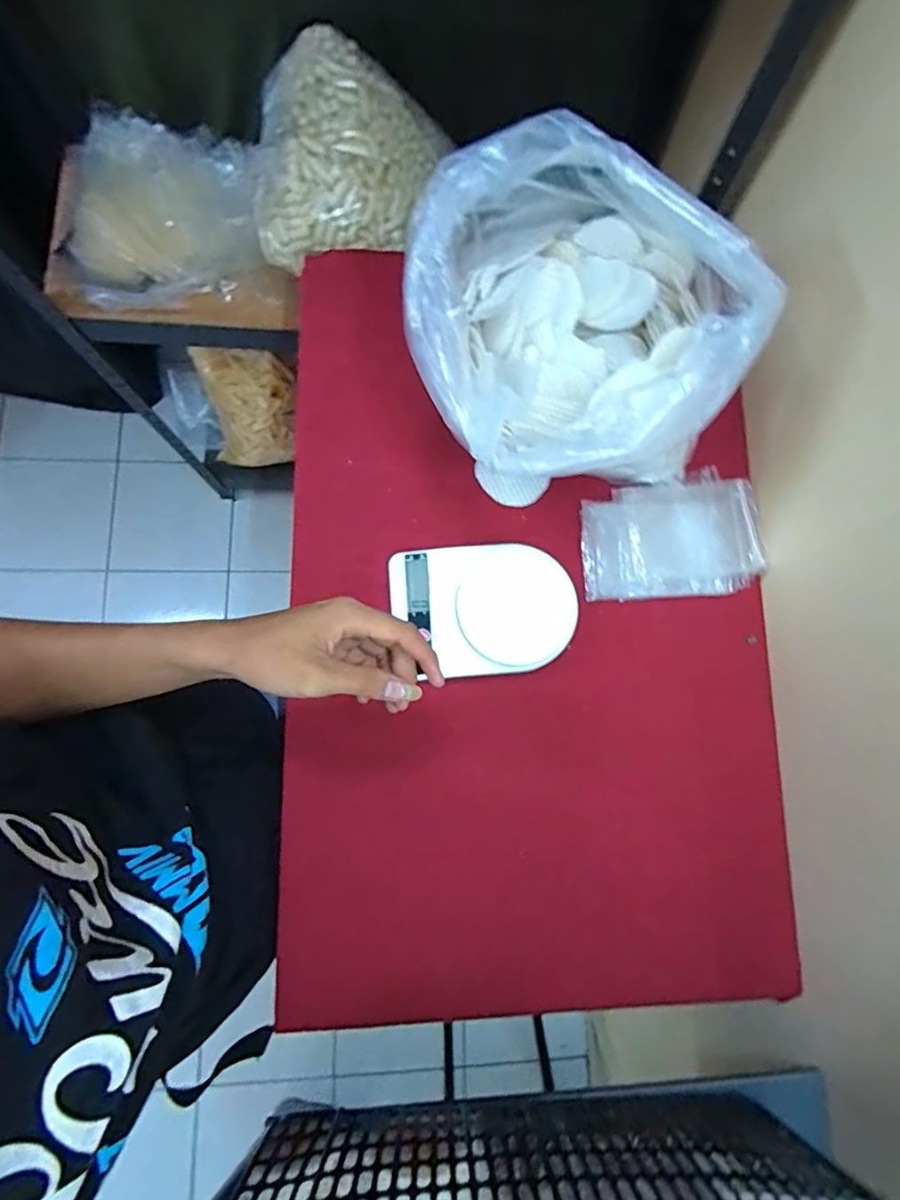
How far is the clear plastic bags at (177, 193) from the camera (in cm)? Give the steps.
Opposite edges: (66, 250), (261, 250)
True size ~ 28.5 cm
Size in pixels = 261 - 66 = 195 px
Focal length ~ 530 px
Depth = focal length * true size / size in pixels = 530 * 28.5 / 195 = 77.5 cm
